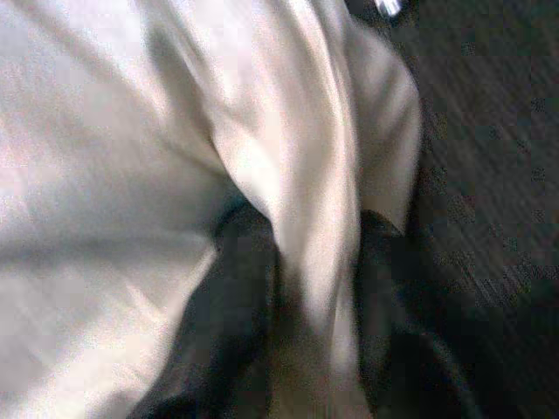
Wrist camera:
What is the direct line distance between the spot at pixel [382, 298] and the spot at pixel [27, 291]?
Options: 0.057 meters | 0.081 meters
Answer:
0.081 meters
In three-dimensional space, how far apart are the spot at pixel [329, 341] and the spot at pixel [322, 290]?
Answer:
0.011 meters
Estimate depth: the spot at pixel [382, 298].
Options: 0.125 meters | 0.252 meters | 0.062 meters | 0.510 meters
Answer:
0.062 meters
Find the depth of the spot at pixel [341, 61].
Options: 0.023 meters | 0.044 meters | 0.082 meters | 0.154 meters
Answer:
0.082 meters
What depth would a depth sensor at the camera report for the spot at pixel [322, 290]?
Options: 0.071 meters | 0.138 meters
Answer:
0.071 meters
The spot at pixel [110, 325] — depth?
Options: 0.153 meters | 0.087 meters | 0.050 meters
Answer:
0.087 meters
Any idea how far the spot at pixel [110, 325] is from the spot at pixel [341, 61]?
Options: 0.084 meters | 0.210 meters | 0.133 meters
Answer:
0.084 meters
